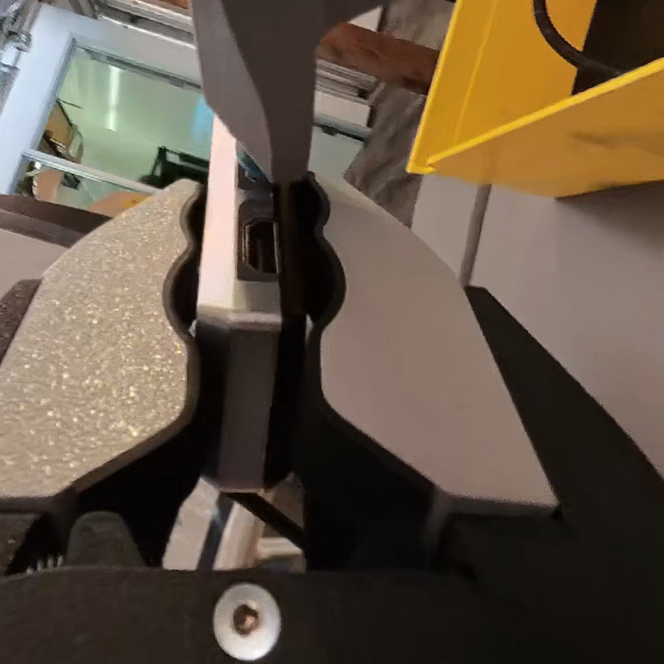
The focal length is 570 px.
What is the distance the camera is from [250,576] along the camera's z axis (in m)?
0.058

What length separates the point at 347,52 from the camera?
9.441 feet

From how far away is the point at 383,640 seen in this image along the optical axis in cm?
5.6

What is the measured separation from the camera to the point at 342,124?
4.237 metres

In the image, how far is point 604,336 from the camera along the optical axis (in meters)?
0.342

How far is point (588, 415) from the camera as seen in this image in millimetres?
82

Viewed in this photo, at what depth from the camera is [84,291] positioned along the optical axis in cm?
8.7

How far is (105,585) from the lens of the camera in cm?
5.5
